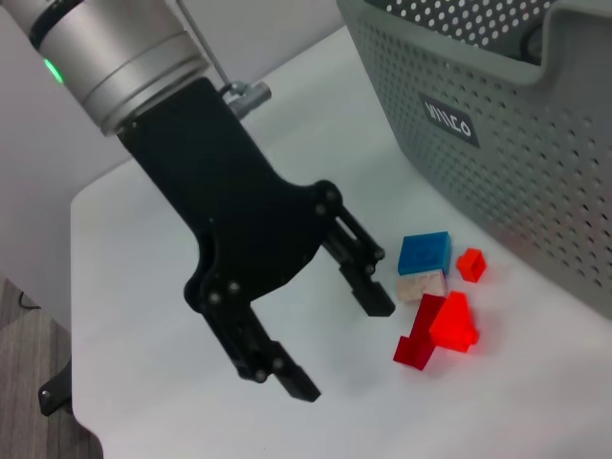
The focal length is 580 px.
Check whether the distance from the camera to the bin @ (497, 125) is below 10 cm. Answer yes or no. No.
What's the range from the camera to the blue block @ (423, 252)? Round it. 39 cm.
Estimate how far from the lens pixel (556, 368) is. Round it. 31 cm.
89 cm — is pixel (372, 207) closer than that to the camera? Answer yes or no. Yes.
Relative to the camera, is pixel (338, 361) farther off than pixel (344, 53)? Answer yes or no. No.
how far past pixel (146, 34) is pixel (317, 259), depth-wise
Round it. 22 cm.
